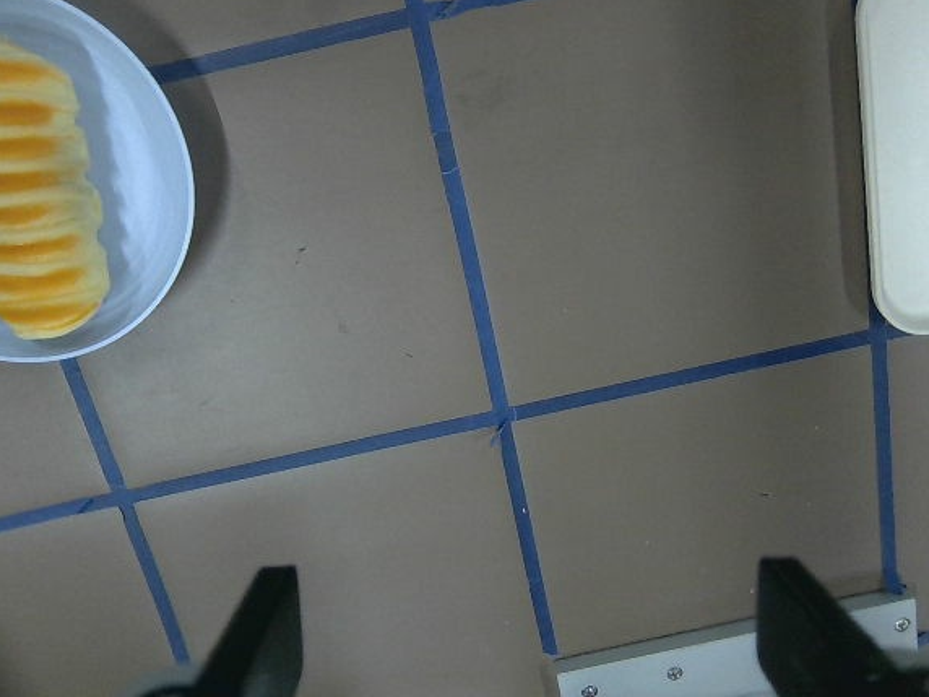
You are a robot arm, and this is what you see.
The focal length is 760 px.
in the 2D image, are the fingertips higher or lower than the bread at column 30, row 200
lower

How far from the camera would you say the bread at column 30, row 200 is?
15 in

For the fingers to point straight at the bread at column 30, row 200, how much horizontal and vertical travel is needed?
9 in to the left / 3 in up

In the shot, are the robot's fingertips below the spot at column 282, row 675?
no

